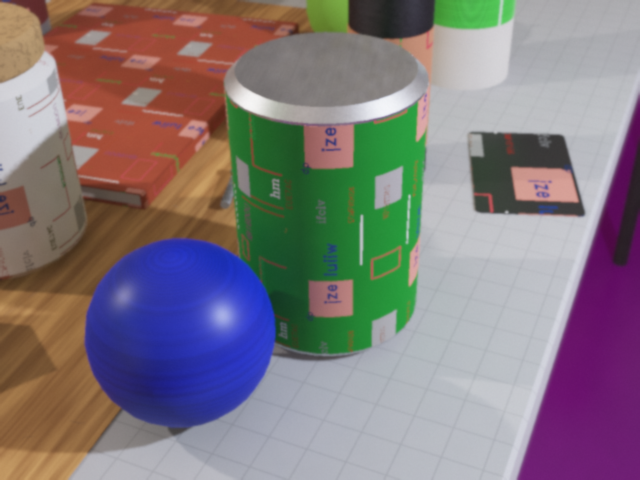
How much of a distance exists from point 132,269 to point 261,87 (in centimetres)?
7.6

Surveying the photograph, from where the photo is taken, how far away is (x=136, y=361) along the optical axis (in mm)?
277

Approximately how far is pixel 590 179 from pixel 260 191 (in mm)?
221

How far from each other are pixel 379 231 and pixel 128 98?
0.264 metres

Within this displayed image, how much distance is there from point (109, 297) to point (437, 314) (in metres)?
0.145

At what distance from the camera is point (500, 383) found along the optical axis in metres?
0.333

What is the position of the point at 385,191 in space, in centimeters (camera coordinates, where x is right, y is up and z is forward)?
(2.3, 1.7, 30.5)

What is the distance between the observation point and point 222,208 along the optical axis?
17.21 inches

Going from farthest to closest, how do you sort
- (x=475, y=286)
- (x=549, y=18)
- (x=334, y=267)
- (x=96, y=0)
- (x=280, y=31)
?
(x=96, y=0) > (x=549, y=18) > (x=280, y=31) > (x=475, y=286) > (x=334, y=267)

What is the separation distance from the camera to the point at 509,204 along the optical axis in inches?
17.15

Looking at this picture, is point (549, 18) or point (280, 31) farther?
point (549, 18)

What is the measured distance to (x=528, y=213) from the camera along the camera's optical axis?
429 millimetres

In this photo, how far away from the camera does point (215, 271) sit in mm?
288

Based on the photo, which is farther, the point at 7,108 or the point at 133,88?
the point at 133,88

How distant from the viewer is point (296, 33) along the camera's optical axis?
621 mm

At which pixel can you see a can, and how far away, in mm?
(330, 185), 296 mm

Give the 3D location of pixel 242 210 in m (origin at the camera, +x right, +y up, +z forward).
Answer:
(-0.029, 0.011, 0.324)

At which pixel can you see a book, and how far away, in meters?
[146, 91], 0.531 meters

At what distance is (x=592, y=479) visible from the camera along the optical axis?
1272mm
